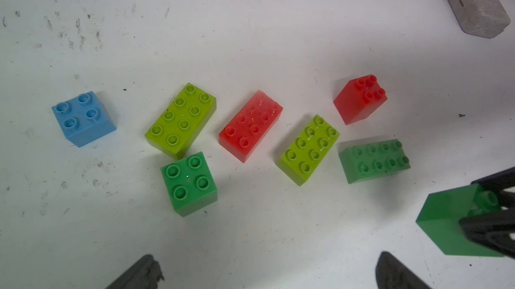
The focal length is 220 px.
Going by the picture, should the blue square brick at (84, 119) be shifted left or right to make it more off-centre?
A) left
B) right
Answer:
A) left
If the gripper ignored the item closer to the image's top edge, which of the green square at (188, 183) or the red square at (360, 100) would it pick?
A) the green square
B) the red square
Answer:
A) the green square
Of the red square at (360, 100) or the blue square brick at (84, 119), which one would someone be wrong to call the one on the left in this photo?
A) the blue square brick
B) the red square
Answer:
B) the red square
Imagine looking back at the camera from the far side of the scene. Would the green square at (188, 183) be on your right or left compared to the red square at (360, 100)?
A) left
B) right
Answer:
B) right
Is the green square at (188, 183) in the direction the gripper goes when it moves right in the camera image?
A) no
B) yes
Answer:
A) no
